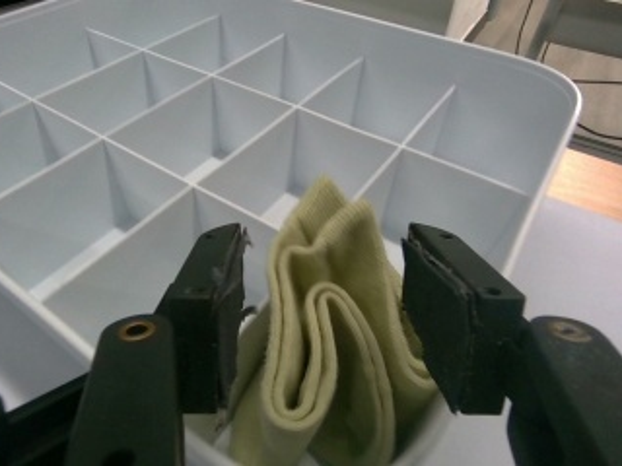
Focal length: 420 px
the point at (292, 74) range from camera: 303 millimetres
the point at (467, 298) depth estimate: 74 millimetres
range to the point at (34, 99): 223 millimetres
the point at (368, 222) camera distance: 114 millimetres
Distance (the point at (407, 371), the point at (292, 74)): 249 millimetres
